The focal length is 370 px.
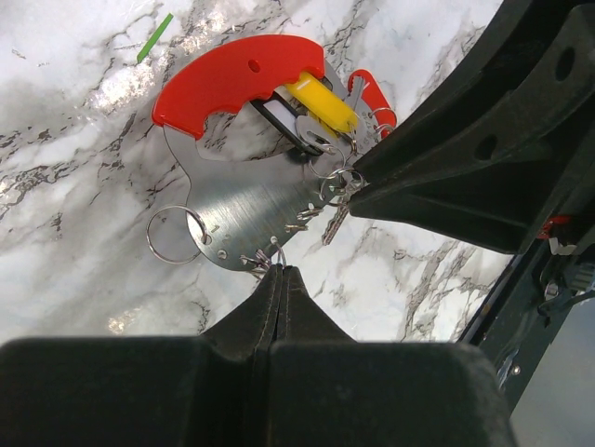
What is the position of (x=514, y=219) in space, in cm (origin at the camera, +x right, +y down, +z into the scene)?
(8.4, -0.3, 14.1)

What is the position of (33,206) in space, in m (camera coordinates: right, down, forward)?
(-0.110, -0.009, 0.149)

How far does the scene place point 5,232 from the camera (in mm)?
145

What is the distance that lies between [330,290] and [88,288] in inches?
5.56

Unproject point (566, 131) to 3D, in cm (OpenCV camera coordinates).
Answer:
(7.4, -2.7, 10.0)

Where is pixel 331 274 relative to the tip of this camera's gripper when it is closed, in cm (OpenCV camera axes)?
(2.7, 1.2, 9.2)

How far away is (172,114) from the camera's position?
139 millimetres

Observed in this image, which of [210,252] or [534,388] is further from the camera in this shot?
[534,388]

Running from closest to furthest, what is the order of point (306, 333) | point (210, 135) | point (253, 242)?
1. point (306, 333)
2. point (253, 242)
3. point (210, 135)

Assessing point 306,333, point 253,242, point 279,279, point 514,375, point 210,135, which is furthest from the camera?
point 514,375

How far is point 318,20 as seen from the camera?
0.212 metres

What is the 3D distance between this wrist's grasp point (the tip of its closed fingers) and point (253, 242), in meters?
0.018

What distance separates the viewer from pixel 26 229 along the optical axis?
149mm

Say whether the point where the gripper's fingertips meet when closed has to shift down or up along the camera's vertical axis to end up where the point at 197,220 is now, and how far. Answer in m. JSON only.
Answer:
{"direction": "up", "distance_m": 0.022}

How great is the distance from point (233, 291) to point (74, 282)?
0.255 ft

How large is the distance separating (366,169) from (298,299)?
96 mm

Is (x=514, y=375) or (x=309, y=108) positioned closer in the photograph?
(x=309, y=108)

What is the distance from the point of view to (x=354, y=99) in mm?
215

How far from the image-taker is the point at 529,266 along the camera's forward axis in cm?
39.4

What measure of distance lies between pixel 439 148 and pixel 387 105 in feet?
0.374

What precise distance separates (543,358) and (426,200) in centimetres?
40.9

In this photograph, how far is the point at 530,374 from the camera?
0.420m

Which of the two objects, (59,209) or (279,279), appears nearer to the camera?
(279,279)

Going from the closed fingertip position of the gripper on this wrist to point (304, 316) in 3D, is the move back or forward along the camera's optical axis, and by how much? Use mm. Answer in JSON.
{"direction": "back", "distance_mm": 57}

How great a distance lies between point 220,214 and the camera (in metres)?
0.143

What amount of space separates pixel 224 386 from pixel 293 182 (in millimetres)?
131

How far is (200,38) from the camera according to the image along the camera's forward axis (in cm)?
17.7
